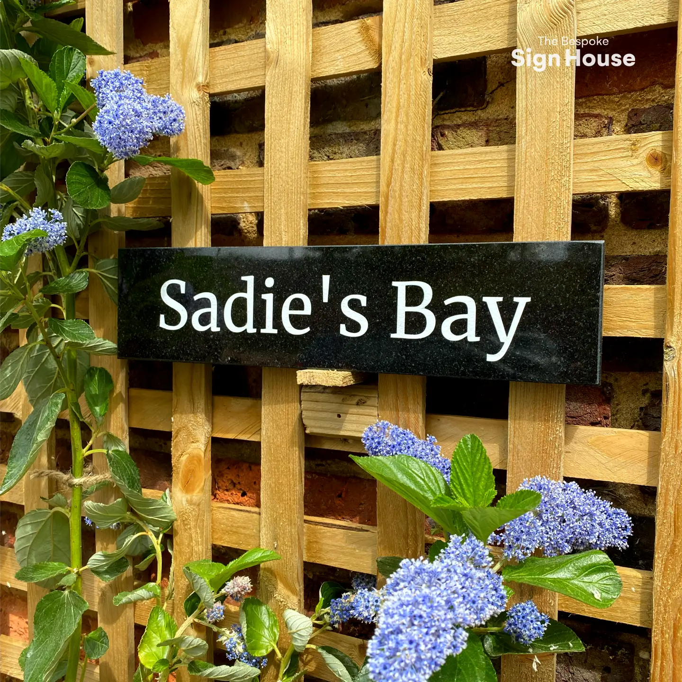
Query: Edge to edge, how wide is the blue flower cluster located at 563,522? A rough figure will do.
Result: ~0.05 m
Query: Between the green leaf located at 571,577 and the black granite sign, which object is physically bigger?
Result: The black granite sign
Query: What size is the blue flower cluster located at 563,522 along its longest edge? A rough figure will do.
Result: ~0.10 m
